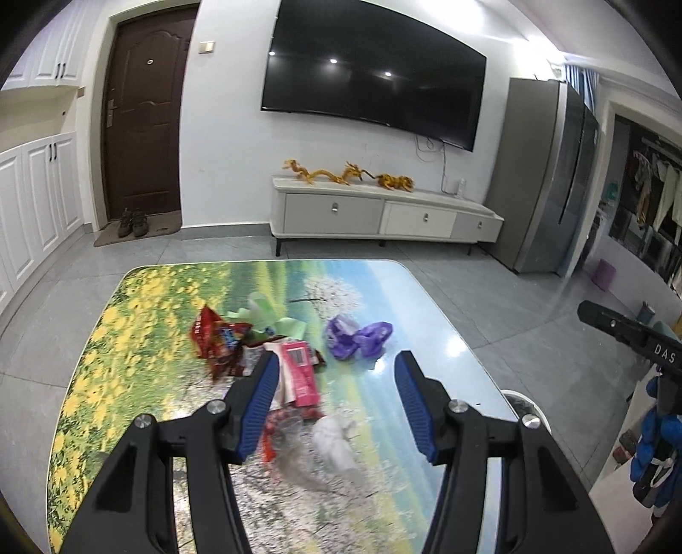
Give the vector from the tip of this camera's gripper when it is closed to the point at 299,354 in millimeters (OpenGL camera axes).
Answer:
(-40, -36, -135)

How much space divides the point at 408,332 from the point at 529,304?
1.621 metres

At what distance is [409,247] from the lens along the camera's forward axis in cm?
182.8

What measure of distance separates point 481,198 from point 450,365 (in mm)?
2231

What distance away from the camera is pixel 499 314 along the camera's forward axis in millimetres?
1290

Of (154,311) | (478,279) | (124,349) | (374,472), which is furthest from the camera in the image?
(478,279)

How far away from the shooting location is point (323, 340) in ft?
1.125

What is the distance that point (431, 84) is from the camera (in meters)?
1.270

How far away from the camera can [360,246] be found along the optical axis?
1707 millimetres

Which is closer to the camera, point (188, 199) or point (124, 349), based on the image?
point (124, 349)

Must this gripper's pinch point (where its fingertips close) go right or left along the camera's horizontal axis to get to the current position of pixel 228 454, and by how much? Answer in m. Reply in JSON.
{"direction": "left", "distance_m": 0.032}

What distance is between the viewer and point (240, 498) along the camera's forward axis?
16.0 centimetres

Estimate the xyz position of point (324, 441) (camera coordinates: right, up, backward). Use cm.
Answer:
(-1.1, -13.5, -20.0)

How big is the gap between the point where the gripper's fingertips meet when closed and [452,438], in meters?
0.077

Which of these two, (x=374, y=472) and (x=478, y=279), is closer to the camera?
(x=374, y=472)

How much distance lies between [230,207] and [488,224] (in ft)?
6.262

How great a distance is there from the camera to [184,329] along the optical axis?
0.315 meters

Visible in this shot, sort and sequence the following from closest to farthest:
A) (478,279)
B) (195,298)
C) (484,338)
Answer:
(195,298), (484,338), (478,279)

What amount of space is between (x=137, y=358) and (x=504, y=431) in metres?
0.369

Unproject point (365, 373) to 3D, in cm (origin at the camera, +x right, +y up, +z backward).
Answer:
(3.5, -10.5, -30.4)

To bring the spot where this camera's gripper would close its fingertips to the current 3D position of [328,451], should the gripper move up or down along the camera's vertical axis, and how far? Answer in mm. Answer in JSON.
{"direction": "down", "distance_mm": 106}

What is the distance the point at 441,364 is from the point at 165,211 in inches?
93.66

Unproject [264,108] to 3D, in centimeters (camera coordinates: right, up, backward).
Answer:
(-39.9, 97.6, -115.1)

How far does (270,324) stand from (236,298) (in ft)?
0.383

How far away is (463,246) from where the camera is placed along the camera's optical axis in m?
2.084

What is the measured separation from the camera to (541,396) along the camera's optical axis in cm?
80.1

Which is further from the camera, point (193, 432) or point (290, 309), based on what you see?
point (290, 309)
